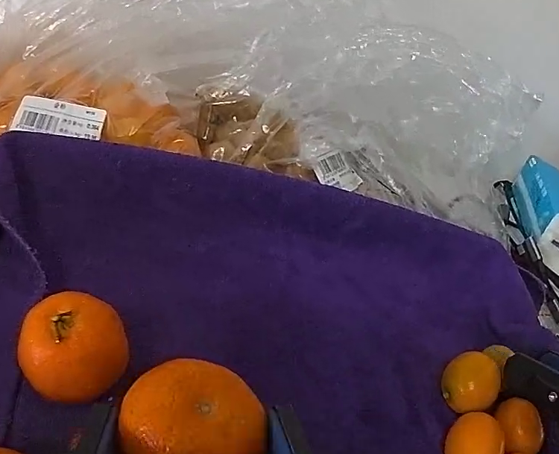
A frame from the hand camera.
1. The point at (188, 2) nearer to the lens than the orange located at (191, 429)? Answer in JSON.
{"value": false}
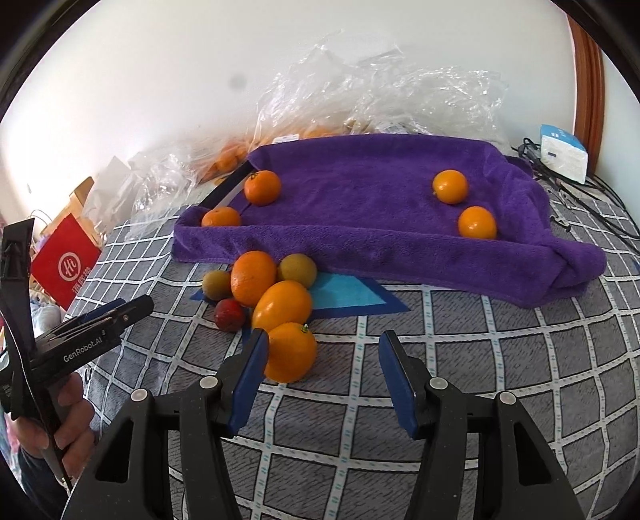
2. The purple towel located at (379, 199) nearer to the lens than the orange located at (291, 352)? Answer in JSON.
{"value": false}
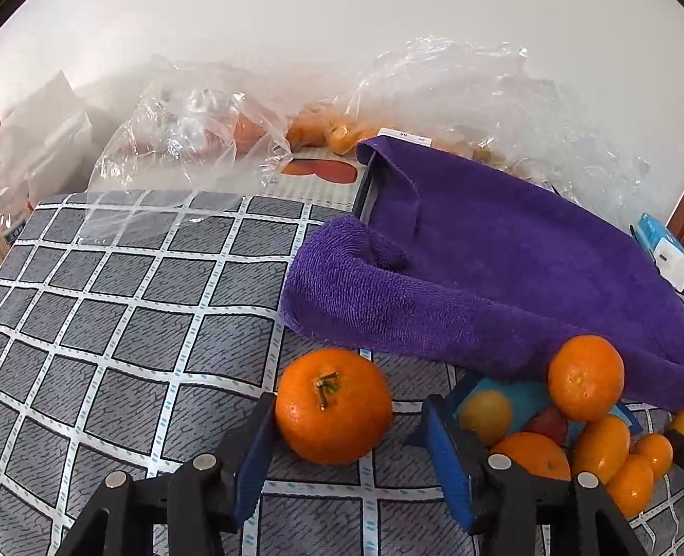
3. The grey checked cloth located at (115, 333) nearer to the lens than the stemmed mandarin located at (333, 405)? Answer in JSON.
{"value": false}
